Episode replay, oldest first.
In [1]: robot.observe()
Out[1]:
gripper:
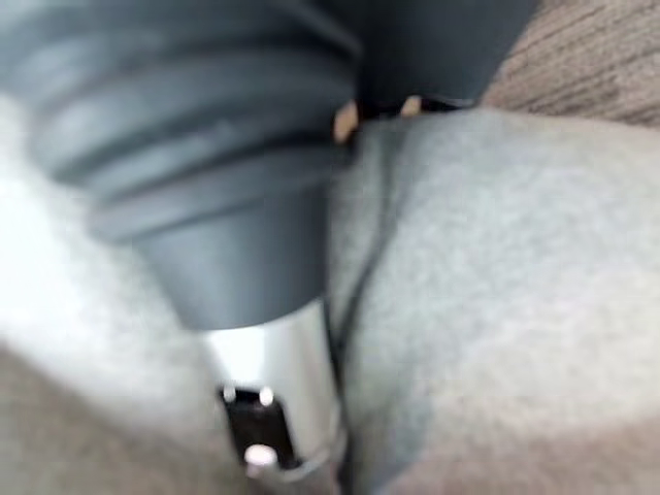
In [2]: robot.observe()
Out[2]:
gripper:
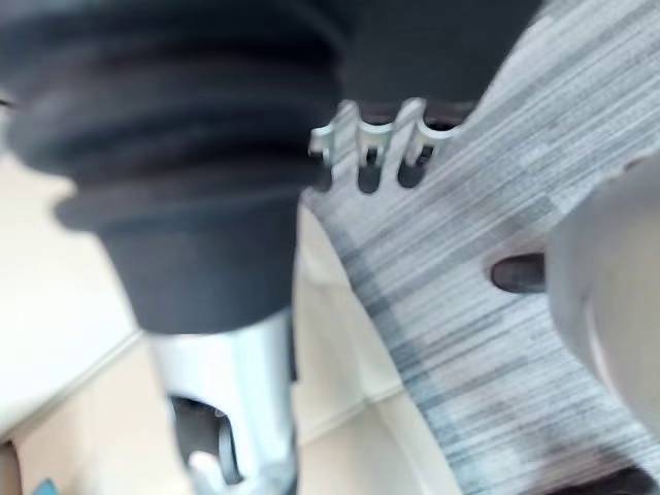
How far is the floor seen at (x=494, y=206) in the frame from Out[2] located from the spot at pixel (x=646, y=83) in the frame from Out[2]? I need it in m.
Approximately 0.293 m.

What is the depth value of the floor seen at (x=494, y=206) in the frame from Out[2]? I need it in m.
Approximately 0.568 m.

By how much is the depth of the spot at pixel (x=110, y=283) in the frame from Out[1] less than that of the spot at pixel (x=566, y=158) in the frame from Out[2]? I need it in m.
0.451 m.

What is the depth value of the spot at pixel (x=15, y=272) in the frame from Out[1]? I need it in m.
Approximately 0.070 m.

